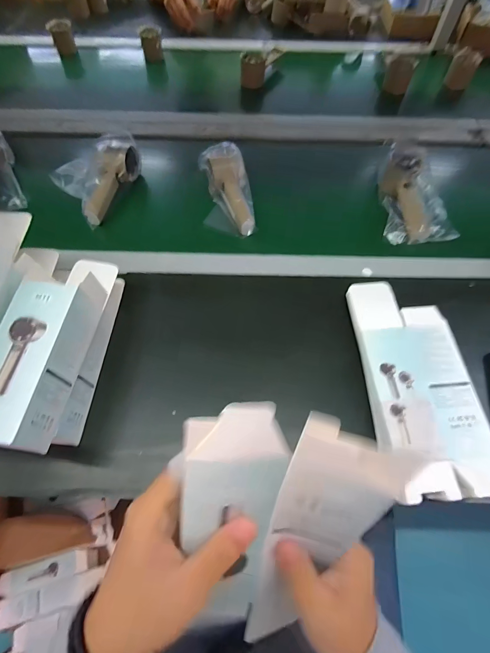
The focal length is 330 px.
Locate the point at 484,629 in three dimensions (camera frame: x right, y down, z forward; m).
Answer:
(1.088, 1.378, 1.509)

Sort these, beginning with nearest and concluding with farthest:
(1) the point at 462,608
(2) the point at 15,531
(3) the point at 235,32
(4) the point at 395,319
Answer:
(4) the point at 395,319
(2) the point at 15,531
(3) the point at 235,32
(1) the point at 462,608

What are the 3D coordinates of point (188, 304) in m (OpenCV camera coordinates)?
(-0.080, -0.031, 0.474)

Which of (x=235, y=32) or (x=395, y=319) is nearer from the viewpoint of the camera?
(x=395, y=319)

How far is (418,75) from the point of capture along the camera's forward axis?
0.89m

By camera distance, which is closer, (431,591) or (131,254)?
(131,254)

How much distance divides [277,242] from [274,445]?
2.329ft

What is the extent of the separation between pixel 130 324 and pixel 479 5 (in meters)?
1.17

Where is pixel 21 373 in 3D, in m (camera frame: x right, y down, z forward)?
(-0.206, 0.043, 0.306)

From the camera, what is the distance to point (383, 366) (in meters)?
0.41

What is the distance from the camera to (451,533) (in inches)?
59.30

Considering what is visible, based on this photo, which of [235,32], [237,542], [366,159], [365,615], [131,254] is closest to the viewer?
[237,542]

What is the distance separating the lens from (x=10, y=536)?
89.3 cm

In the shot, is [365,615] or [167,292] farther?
[167,292]

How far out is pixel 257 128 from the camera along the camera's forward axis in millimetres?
745

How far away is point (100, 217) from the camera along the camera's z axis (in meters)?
0.55

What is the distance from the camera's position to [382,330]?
427 millimetres

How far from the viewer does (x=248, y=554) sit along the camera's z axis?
22.9cm

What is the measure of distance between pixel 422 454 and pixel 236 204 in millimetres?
438

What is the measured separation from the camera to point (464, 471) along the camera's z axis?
35.4 cm

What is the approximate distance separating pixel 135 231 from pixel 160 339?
0.854ft

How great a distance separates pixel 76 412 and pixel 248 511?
26.1 centimetres

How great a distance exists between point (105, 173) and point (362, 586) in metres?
0.63
